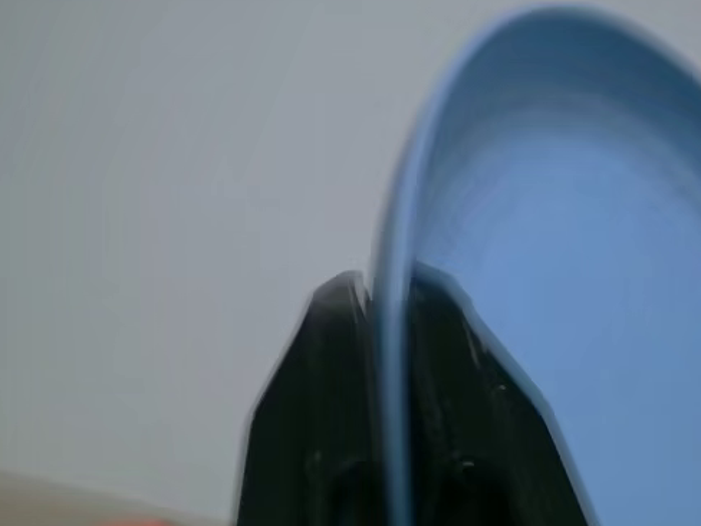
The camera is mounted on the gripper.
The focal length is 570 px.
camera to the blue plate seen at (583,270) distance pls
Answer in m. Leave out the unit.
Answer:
0.149
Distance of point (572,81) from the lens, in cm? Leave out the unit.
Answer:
15.5
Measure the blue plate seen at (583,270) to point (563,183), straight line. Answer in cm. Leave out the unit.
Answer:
2.4
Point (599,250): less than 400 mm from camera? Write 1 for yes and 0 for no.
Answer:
1
